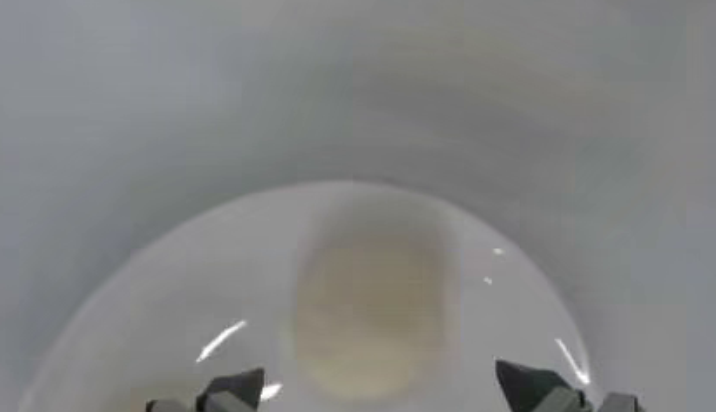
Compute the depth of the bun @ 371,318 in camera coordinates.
The camera is 30.6 centimetres from the bun @ 371,318.
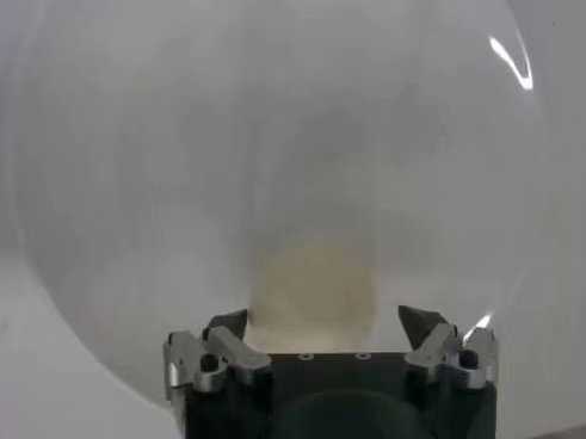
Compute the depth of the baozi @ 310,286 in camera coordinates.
The camera is 24.9 centimetres from the baozi @ 310,286.
